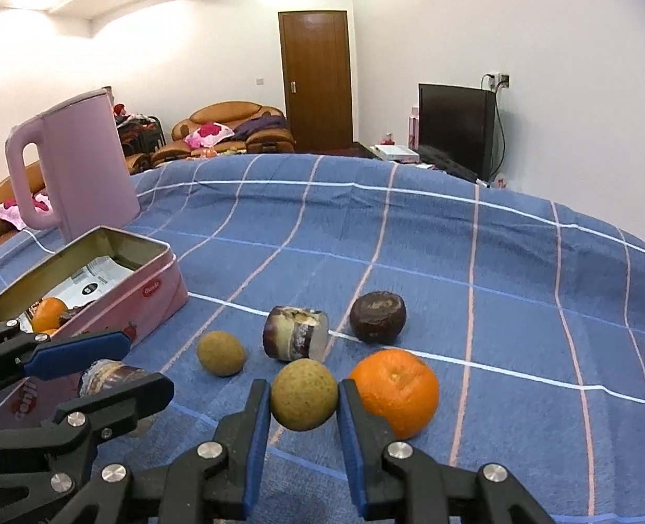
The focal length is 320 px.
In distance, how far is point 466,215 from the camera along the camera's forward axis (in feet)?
0.926

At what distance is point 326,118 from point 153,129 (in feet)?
7.495

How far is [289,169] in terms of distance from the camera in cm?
36.5

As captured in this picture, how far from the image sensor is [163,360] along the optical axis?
186 mm

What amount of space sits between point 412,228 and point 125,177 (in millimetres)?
405

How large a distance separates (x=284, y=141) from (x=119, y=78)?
8.788ft

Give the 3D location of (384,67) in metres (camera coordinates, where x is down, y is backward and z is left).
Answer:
(-2.007, -2.792, -0.655)

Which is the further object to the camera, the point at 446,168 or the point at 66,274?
the point at 446,168

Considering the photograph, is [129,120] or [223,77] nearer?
[129,120]

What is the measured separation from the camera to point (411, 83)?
2.296 meters

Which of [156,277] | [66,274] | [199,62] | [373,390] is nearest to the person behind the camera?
[373,390]

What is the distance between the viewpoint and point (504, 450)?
0.124 meters

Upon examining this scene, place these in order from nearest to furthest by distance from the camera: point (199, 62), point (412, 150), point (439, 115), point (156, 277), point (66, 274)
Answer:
point (156, 277) → point (66, 274) → point (439, 115) → point (412, 150) → point (199, 62)

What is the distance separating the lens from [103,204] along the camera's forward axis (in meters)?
0.375

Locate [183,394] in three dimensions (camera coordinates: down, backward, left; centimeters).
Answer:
(7.6, -16.3, 8.1)

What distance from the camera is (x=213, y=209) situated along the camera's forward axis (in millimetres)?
382

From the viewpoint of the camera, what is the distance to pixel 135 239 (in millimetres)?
250

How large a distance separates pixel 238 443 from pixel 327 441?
3.16 inches

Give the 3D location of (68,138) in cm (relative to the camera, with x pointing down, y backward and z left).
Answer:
(-18.2, -30.3, 32.9)

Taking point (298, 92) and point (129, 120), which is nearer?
point (129, 120)

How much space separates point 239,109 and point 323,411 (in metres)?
4.087

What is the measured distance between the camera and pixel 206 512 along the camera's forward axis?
0.169ft

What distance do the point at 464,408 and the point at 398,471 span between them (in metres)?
0.110
